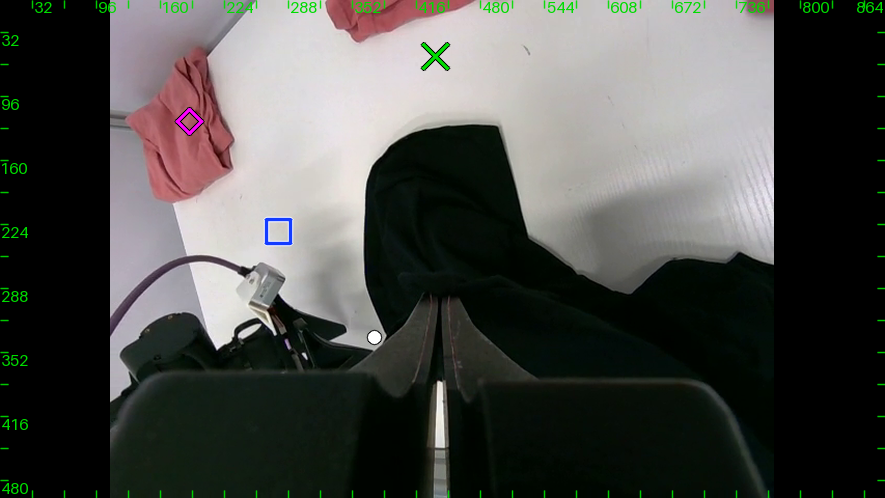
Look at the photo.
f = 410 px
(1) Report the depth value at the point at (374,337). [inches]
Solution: 22.5 in
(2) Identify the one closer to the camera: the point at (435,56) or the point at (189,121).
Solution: the point at (435,56)
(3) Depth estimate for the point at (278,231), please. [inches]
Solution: 26.0 in
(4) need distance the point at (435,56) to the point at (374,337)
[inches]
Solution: 14.6 in
